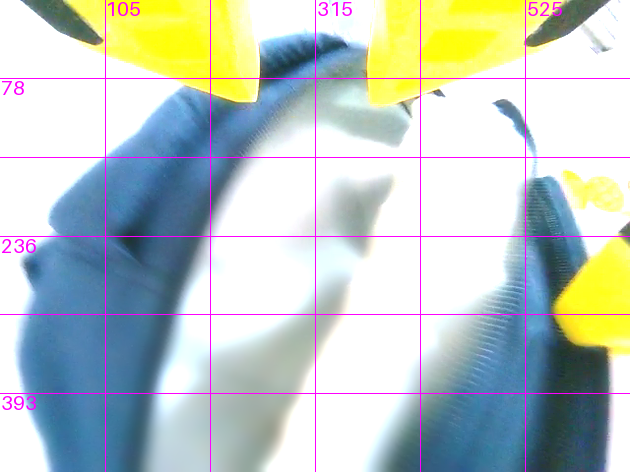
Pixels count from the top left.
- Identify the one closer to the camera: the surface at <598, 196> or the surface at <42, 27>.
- The surface at <42, 27>
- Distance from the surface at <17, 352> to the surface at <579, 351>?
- 0.237 meters
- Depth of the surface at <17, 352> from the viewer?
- 0.167 meters
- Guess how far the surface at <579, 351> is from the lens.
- 0.154 meters
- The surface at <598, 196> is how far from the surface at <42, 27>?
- 0.584 meters
